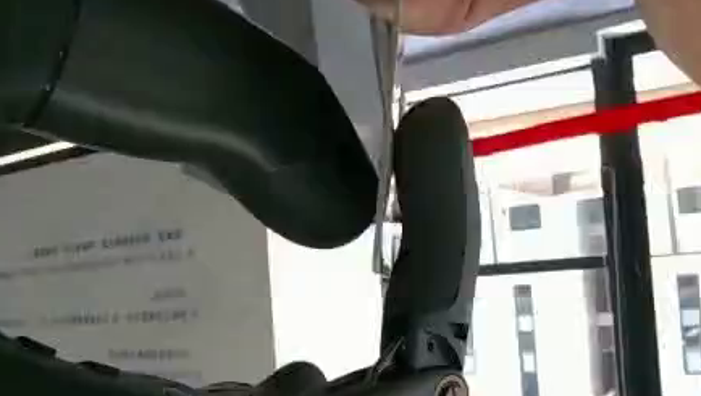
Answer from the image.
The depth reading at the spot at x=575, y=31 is 11.3 ft.
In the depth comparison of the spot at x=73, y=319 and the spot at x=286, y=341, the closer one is the spot at x=286, y=341.
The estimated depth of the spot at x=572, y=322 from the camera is 11.6 ft.
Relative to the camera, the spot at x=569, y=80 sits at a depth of 11.9 ft.
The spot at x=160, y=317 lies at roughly 11.4 ft from the camera.
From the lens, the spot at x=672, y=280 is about 10.6 ft away.
